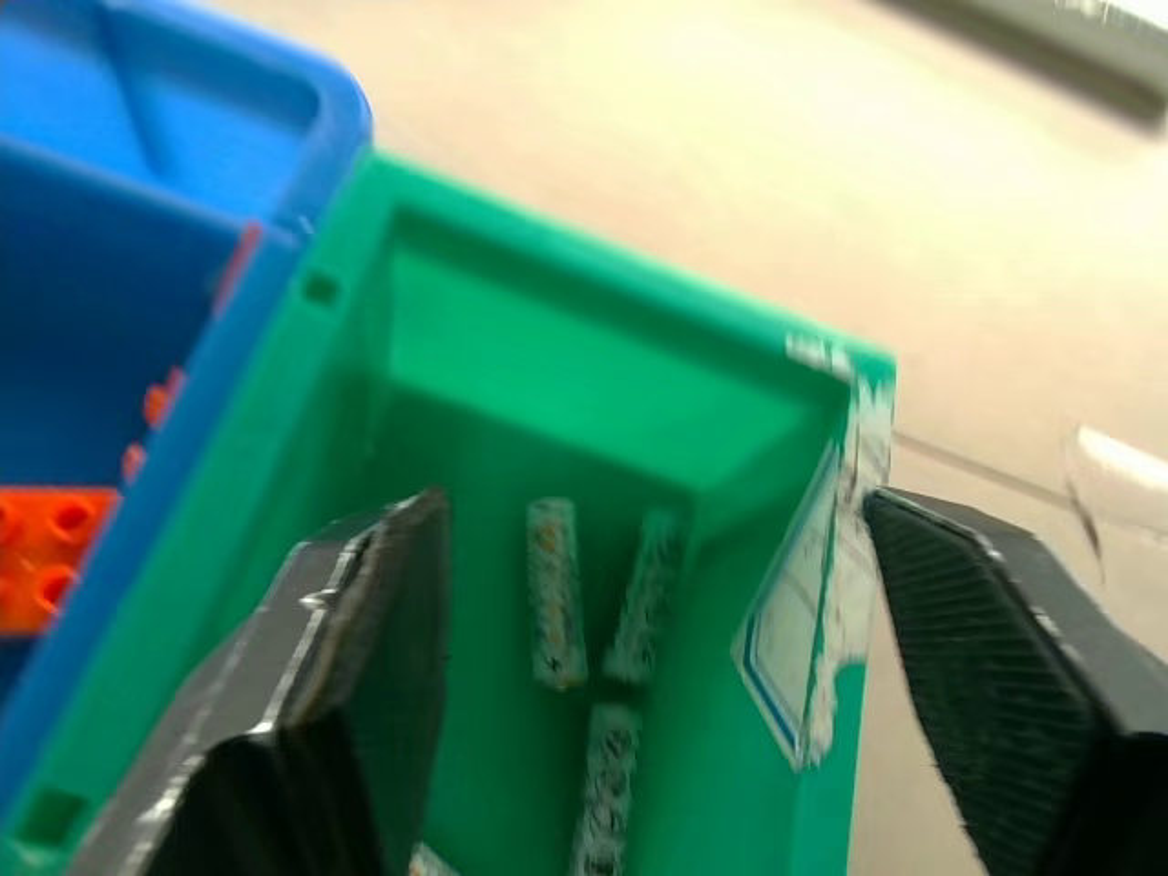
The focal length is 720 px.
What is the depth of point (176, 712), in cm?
5.8
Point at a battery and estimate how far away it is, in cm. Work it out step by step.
Location: (553, 570)
Endpoints: (547, 498), (562, 689)
Size in the image = sqrt((562 - 547)^2 + (689 - 498)^2) = 192 px
Actual size: about 4.9 cm
Depth = focal length * actual size / size in the image = 720 * 4.9 / 192 = 18.4 cm
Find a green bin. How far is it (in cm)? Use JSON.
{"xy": [460, 402], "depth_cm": 19.3}
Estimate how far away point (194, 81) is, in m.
0.155
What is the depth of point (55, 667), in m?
0.101
